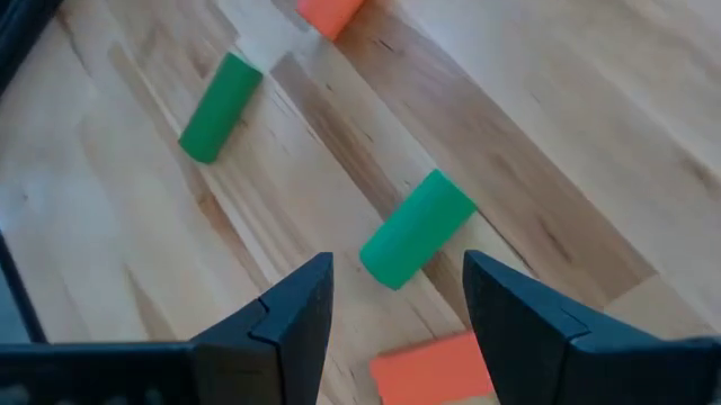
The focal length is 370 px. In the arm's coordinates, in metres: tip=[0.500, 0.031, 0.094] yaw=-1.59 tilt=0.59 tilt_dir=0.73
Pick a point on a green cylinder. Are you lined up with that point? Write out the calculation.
Green cylinder: pixel (417, 230)
Spot straight below the gripper: (460, 248)
Gap right in the image ≈ -0.017 m
Gap up in the image ≈ 0.010 m
Image right, in the arm's axes = (cos(yaw), sin(yaw)) = (cos(-1.59), sin(-1.59)) = (-0.019, -1.000)
Image up, in the arm's axes = (-sin(yaw), cos(yaw)) = (1.000, -0.019)
Move = gap right · image right + gap up · image up = -0.017 · (-0.019, -1.000) + 0.010 · (1.000, -0.019) = (0.010, 0.017) m
Goal = tip + move = (0.500, 0.031) + (0.010, 0.017) = (0.510, 0.048) m
Distance to move = √(0.010² + 0.017²) = 0.01972 m
Lined up (within 0.02 m)? 0.01972 < 0.02, so yes
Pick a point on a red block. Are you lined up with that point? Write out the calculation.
Red block: pixel (435, 371)
Spot straight below the gripper: (460, 248)
Gap right in the image ≈ -0.011 m
Gap up in the image ≈ -0.062 m
Image right, in the arm's axes = (cos(yaw), sin(yaw)) = (cos(-1.59), sin(-1.59)) = (-0.019, -1.000)
Image up, in the arm's axes = (-sin(yaw), cos(yaw)) = (1.000, -0.019)
Move = gap right · image right + gap up · image up = -0.011 · (-0.019, -1.000) + (-0.062) · (1.000, -0.019) = (-0.062, 0.012) m
Goal = tip + move = (0.500, 0.031) + (-0.062, 0.012) = (0.438, 0.043) m
Distance to move = √((-0.062)² + 0.012²) = 0.063 m
Lined up (within 0.02 m)? 0.063 ≥ 0.02, so no
